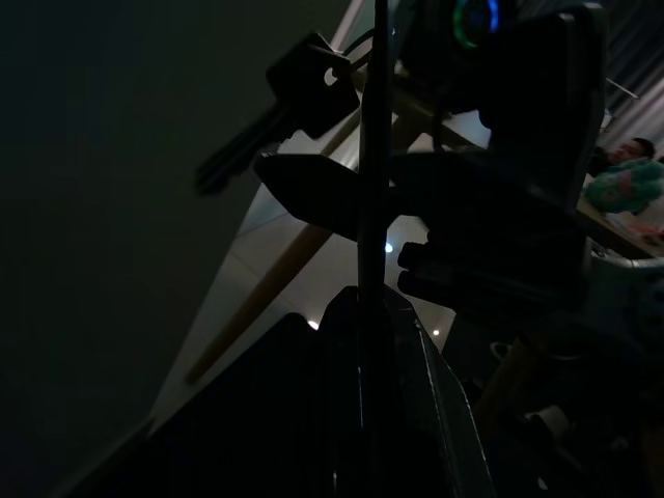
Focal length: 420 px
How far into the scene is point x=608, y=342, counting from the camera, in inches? 9.3 in, roughly.
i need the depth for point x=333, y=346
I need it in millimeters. Approximately 79 mm.
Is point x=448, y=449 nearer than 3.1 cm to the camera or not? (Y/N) N
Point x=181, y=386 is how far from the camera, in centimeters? Its depth is about 88.9 cm.
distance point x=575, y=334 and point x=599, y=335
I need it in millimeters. Looks like 12 mm.
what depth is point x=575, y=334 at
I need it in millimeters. Approximately 240 mm.
